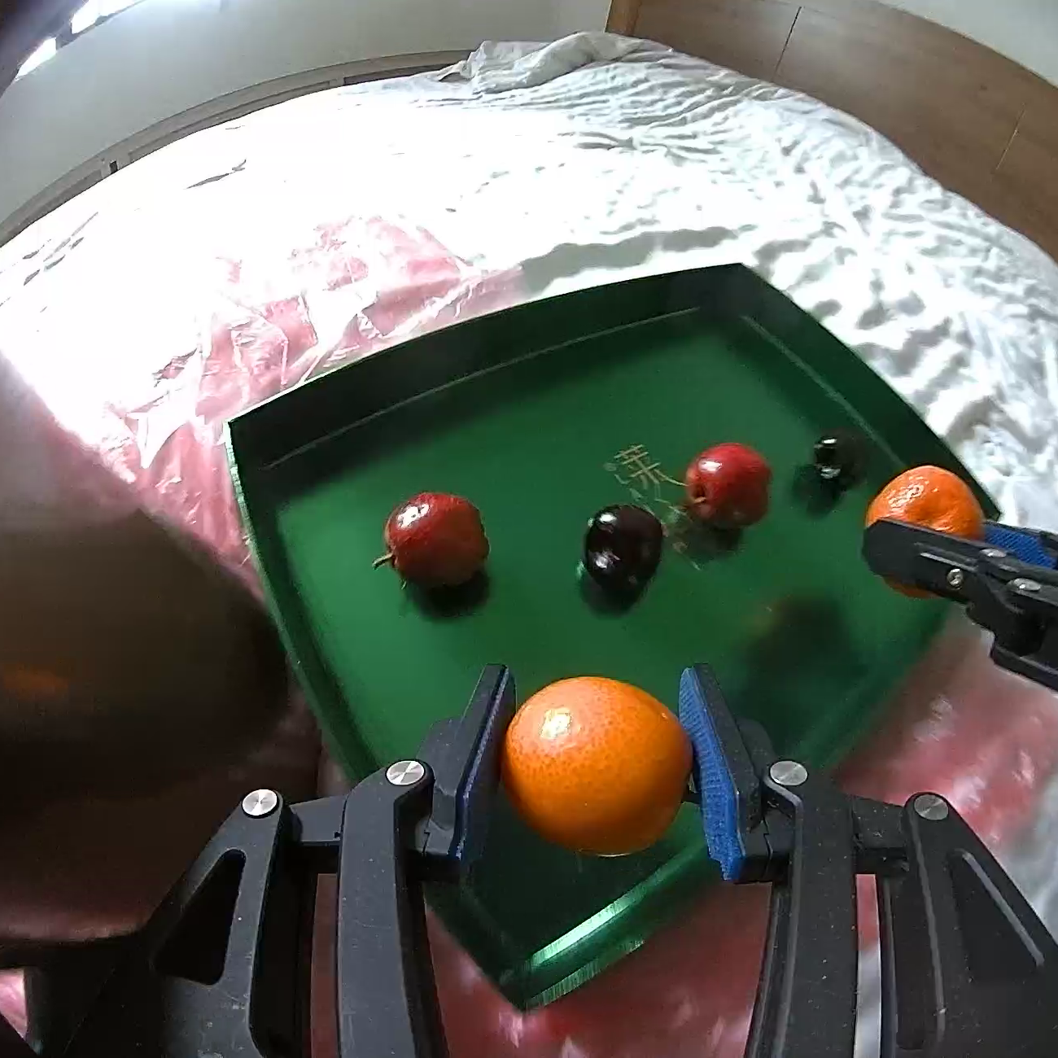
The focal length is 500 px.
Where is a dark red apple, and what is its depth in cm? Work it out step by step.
Position in the image: (727, 479)
Edge pixels: (728, 443), (728, 527)
Size in pixels = 527 − 443 = 84 px
True size ≈ 3.3 cm
Depth = focal length × true size ÷ size in pixels = 500 × 3.3 ÷ 84 = 19.6 cm
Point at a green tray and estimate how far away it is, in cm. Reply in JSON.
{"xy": [542, 413], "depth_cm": 21.8}
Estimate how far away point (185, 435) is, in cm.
17.0
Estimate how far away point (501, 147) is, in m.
0.403
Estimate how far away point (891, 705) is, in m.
0.161
